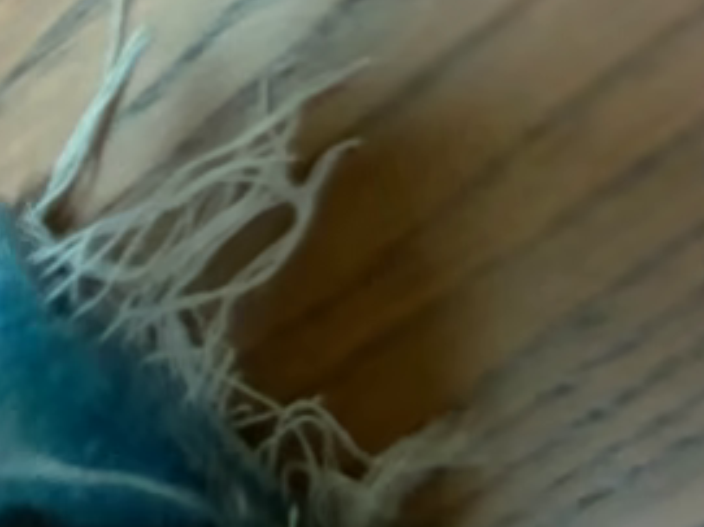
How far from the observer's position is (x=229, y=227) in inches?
3.67

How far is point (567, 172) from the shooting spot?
94 millimetres

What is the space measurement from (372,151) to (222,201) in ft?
0.056

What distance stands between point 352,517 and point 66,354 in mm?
37

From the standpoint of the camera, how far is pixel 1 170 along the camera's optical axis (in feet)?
0.300

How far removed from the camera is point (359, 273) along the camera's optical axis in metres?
0.095

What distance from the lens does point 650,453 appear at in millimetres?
99

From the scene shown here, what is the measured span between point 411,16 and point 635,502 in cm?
5.8

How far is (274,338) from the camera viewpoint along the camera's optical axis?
95 millimetres

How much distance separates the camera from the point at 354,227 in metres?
0.094

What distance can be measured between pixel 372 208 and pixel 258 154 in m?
0.014

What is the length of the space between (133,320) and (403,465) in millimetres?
35

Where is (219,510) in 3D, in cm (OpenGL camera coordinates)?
(-1.4, -2.7, -9.0)

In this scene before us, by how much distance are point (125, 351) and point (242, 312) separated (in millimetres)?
14

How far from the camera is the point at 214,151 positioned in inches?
3.63

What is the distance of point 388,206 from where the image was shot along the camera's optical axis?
0.307ft

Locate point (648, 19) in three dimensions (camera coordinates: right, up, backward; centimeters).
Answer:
(2.9, 2.5, -9.2)

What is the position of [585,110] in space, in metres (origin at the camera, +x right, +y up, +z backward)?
(0.024, 0.016, -0.093)
